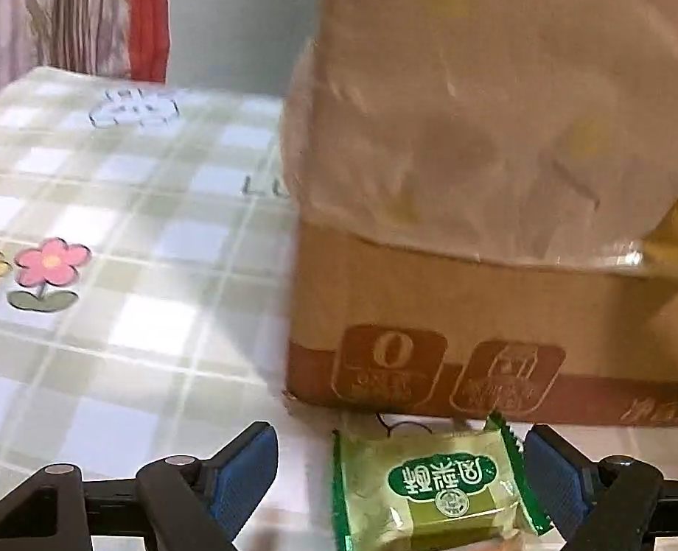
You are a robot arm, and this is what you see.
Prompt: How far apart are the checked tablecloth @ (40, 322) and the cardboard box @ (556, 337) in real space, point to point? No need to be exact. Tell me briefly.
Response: 21 centimeters

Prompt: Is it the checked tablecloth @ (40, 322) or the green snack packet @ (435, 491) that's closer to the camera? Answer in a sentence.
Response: It looks like the green snack packet is nearer.

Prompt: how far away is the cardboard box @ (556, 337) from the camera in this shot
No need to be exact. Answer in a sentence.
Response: That's 17 centimeters.

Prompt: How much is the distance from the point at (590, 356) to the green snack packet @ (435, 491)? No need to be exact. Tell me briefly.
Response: Around 7 centimeters, point to point.

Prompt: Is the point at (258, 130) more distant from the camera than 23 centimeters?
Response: Yes

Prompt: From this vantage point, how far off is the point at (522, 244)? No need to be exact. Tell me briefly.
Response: Close to 15 centimeters.

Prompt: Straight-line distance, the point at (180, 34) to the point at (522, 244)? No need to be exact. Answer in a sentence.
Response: It's about 105 centimeters.

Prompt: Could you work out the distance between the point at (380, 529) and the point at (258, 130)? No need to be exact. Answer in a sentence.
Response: My estimate is 29 centimeters.

